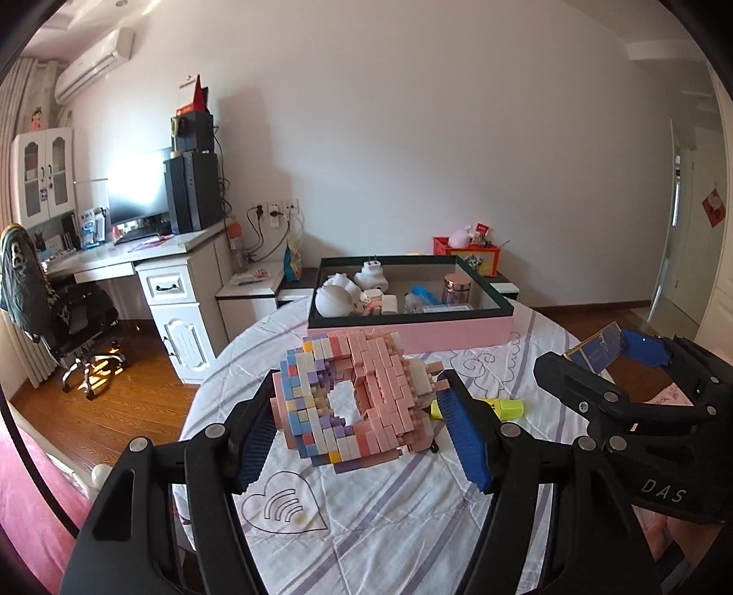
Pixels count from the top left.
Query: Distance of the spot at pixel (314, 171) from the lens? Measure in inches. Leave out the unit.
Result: 53.5
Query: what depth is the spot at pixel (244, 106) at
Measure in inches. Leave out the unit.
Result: 45.8
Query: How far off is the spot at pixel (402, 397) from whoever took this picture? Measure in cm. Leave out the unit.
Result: 9.0
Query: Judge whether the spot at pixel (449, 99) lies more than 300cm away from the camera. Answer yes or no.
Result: No.
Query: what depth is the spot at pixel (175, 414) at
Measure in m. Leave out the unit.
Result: 1.063
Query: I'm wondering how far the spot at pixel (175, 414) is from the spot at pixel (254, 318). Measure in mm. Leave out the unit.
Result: 639
